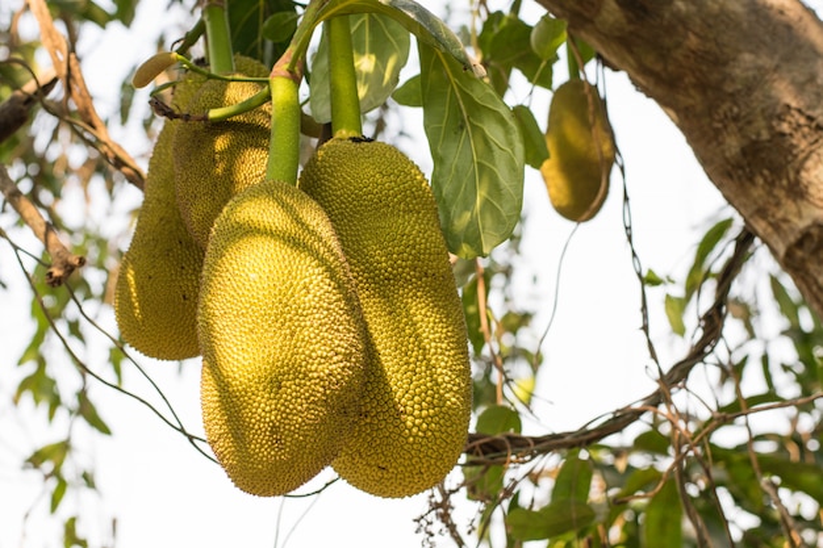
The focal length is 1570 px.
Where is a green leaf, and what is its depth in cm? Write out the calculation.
Pixel: (471, 157)
Edge pixels: (439, 51), (489, 251)
Size in pixels = sqrt((489 - 439)**2 + (251 - 51)**2) = 206 px
True size ~ 21.5 cm
Distance from the camera = focal length * true size / size in pixels = 1570 * 21.5 / 206 = 163.9 cm
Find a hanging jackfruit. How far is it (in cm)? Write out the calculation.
Pixel: (399, 317)
Edge pixels: (372, 143), (422, 490)
Size in pixels = sqrt((422 - 372)**2 + (490 - 143)**2) = 351 px
True size ~ 31.8 cm
Distance from the camera = focal length * true size / size in pixels = 1570 * 31.8 / 351 = 142.2 cm
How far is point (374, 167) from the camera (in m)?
1.495
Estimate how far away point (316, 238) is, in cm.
138.7
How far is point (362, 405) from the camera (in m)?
1.379
